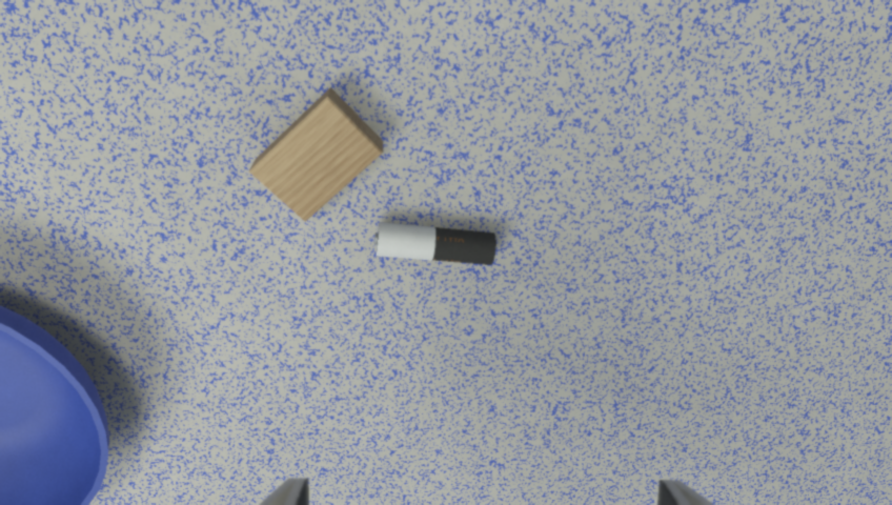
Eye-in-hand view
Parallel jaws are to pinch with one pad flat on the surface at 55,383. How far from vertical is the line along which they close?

1°

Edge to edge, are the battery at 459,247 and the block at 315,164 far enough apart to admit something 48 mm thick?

no

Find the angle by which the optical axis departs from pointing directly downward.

28°

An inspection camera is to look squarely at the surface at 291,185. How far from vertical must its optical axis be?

0°

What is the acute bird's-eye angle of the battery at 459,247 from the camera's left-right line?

8°

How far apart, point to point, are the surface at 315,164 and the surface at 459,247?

68 mm

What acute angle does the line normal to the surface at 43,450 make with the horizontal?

58°

